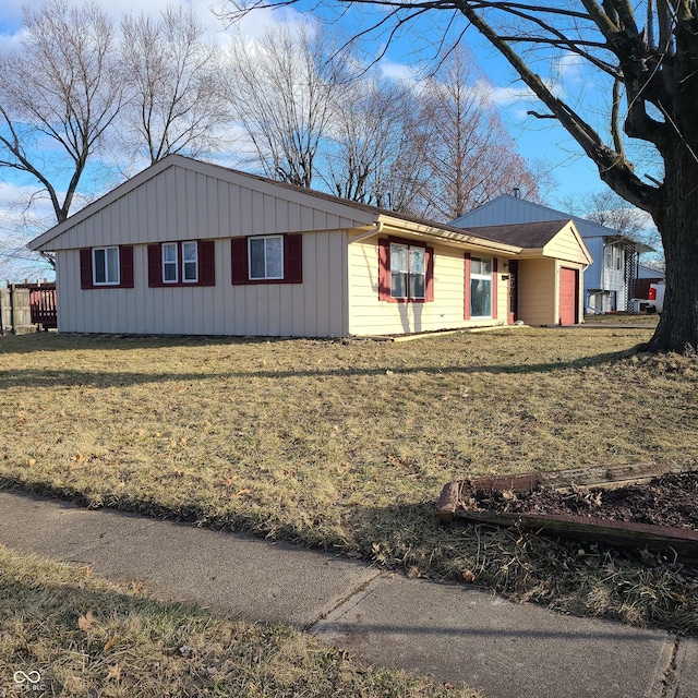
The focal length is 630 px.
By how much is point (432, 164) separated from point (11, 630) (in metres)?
37.5

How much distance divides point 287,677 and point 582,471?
2.55m

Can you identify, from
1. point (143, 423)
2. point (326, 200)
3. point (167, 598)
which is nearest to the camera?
point (167, 598)

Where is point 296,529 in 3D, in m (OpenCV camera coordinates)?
(-0.31, 1.06, 3.71)

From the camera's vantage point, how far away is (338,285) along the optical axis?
43.1 ft

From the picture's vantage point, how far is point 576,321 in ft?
77.4

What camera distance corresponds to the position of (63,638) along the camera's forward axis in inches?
98.3

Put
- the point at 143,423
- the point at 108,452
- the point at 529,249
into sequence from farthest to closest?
the point at 529,249 → the point at 143,423 → the point at 108,452

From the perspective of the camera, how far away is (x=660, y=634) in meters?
2.62

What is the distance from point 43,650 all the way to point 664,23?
9.88 m

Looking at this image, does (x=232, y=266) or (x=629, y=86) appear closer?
(x=629, y=86)

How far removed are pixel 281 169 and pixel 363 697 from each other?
121ft

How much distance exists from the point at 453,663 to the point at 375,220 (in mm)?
10537

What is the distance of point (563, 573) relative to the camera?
309 centimetres

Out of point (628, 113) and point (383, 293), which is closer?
point (628, 113)

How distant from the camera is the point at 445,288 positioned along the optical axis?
16.7 metres

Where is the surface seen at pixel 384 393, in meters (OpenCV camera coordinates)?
(0.43, 0.54, 7.70)

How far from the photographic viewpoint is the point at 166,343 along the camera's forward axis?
1421cm

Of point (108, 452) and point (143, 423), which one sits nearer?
point (108, 452)

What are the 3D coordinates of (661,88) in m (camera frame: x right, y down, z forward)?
(4.15, -3.45, 8.42)

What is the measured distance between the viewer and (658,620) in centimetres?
272

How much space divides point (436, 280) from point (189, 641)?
14.3 metres

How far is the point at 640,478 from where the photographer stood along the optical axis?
4023 mm
